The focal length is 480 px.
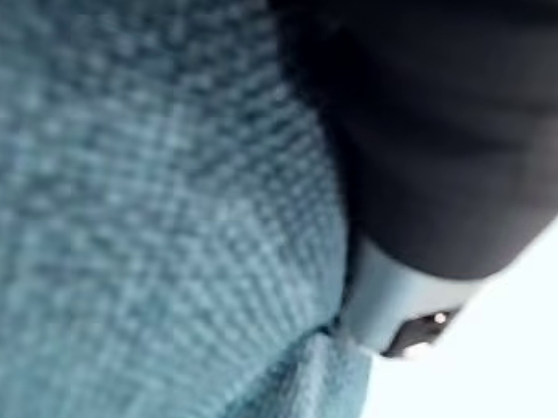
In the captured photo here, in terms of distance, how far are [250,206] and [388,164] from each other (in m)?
0.020

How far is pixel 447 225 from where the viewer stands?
2.82 inches

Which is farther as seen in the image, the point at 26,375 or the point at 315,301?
the point at 315,301

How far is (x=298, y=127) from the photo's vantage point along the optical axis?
67 millimetres

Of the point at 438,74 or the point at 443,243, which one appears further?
the point at 443,243

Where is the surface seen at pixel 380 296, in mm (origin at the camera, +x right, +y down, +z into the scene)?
(19, 16, 90)

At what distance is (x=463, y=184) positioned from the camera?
0.061 m

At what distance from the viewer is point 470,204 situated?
6.6 centimetres

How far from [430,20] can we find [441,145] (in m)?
0.015

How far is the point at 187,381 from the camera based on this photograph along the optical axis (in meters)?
0.065

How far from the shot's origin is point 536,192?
0.207ft

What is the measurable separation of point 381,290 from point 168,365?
0.043 m

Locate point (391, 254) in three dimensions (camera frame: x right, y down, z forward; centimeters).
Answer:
(1.9, 0.8, 8.2)

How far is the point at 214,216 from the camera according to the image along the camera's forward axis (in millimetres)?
61

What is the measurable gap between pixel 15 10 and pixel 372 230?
0.192 feet

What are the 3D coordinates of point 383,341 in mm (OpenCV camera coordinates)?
(22, 28, 101)

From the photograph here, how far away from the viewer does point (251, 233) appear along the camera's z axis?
6.6 centimetres

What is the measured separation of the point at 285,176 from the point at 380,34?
22mm

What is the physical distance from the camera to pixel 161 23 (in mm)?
56

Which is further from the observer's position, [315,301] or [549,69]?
[315,301]

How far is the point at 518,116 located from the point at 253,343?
0.047 meters
